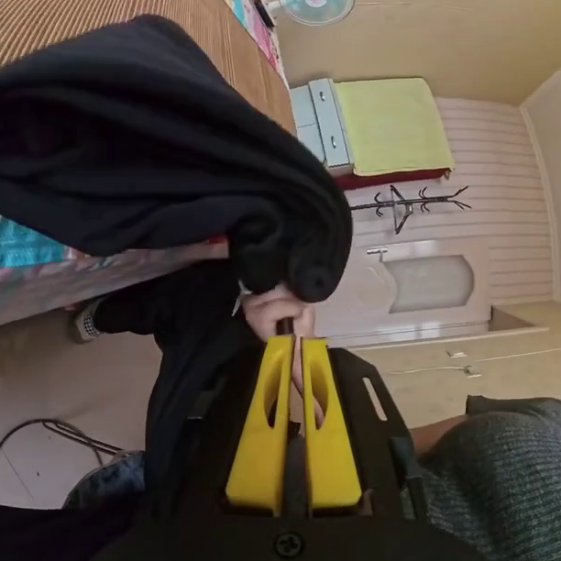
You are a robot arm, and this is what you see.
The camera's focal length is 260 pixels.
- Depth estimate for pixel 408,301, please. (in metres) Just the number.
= 2.05
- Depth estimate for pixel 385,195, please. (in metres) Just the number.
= 1.99
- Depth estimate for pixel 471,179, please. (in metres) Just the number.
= 1.84
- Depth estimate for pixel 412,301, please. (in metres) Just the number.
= 2.04
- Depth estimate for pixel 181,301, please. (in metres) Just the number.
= 0.40
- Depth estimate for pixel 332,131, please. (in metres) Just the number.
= 1.71
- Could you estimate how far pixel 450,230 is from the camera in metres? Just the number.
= 1.92
